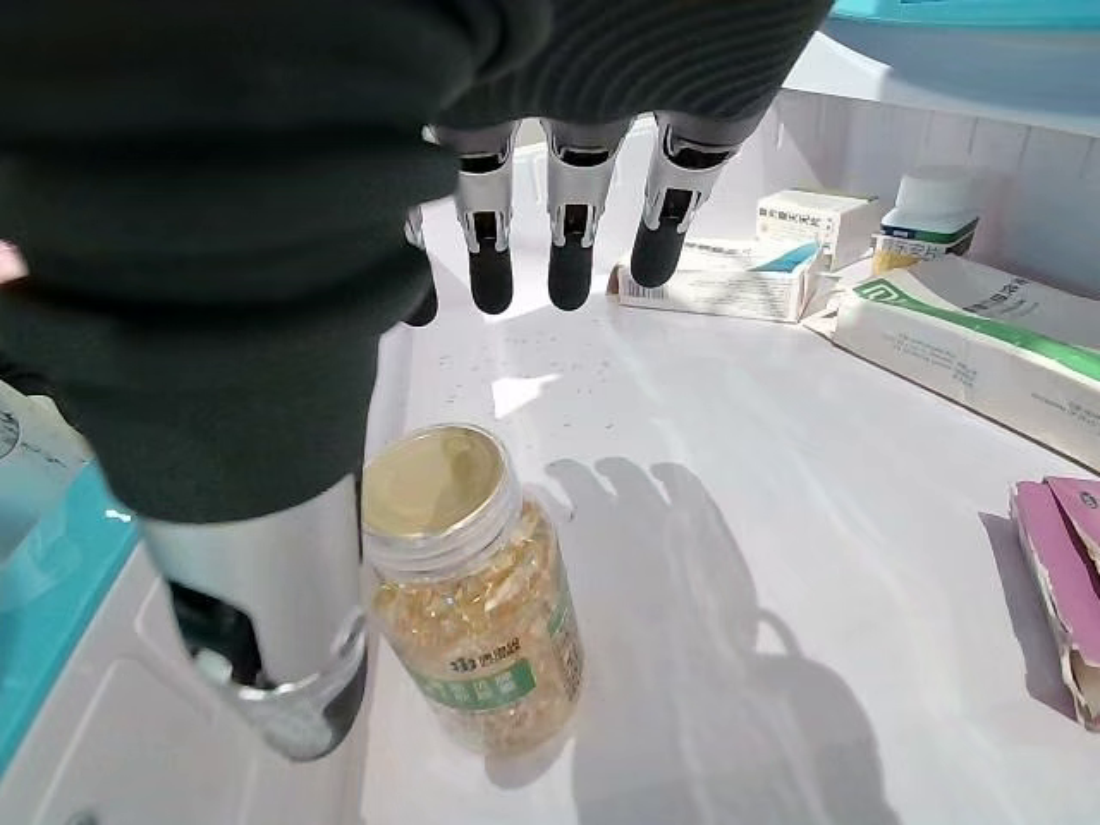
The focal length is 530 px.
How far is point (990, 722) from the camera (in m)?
0.150
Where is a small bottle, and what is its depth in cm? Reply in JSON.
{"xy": [934, 219], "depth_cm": 30.8}
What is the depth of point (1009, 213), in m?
0.304
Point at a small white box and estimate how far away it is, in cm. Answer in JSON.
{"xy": [843, 222], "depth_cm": 35.6}
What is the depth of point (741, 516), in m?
0.222
